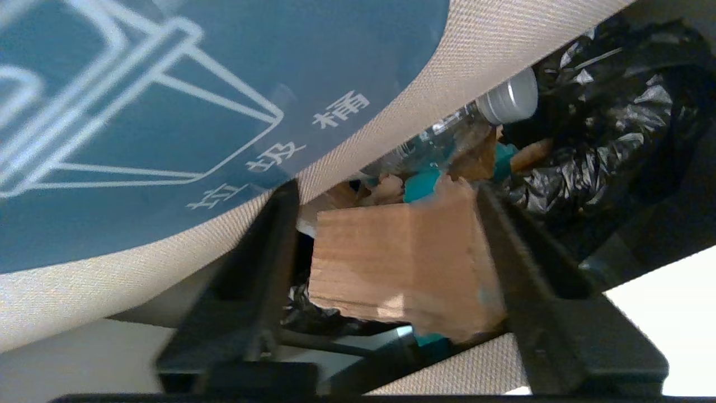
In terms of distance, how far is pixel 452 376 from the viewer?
0.410 feet

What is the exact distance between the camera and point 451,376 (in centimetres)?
12.5
